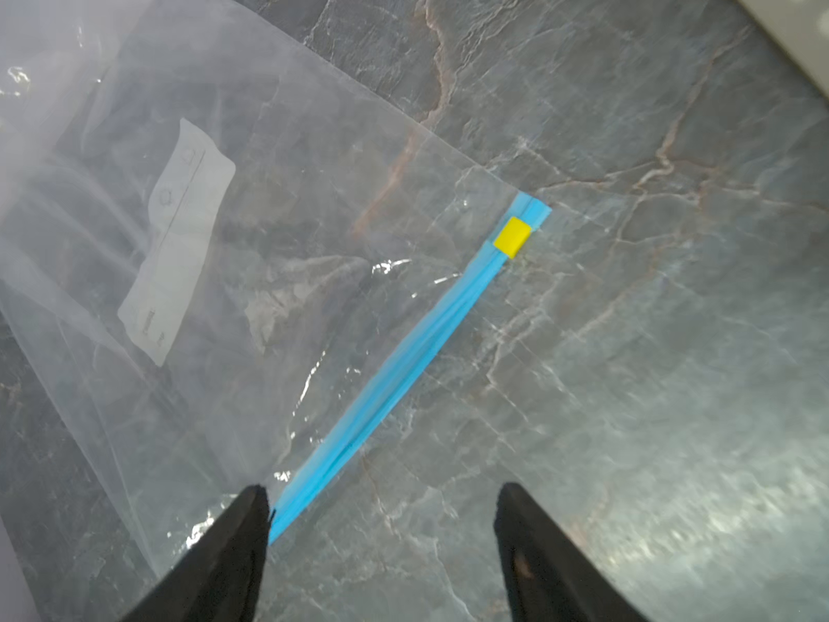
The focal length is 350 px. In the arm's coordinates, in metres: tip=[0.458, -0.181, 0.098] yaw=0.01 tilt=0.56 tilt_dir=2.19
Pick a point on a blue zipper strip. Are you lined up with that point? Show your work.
Blue zipper strip: pixel (407, 361)
Going straight down, the gripper lands at: (431, 413)
Gap right in the image ≈ -0.011 m
Gap up in the image ≈ 0.024 m
Image right, in the arm's axes = (cos(yaw), sin(yaw)) = (cos(0.01), sin(0.01)) = (1.000, 0.010)
Image up, in the arm's axes = (-sin(yaw), cos(yaw)) = (-0.010, 1.000)
Move = gap right · image right + gap up · image up = -0.011 · (1.000, 0.010) + 0.024 · (-0.010, 1.000) = (-0.011, 0.024) m
New position = tip + move = (0.458, -0.181) + (-0.011, 0.024) = (0.447, -0.157) m
Length of the move = √((-0.011)² + 0.024²) = 0.026 m
Lined up (within 0.02 m)? 0.026 ≥ 0.02, so no
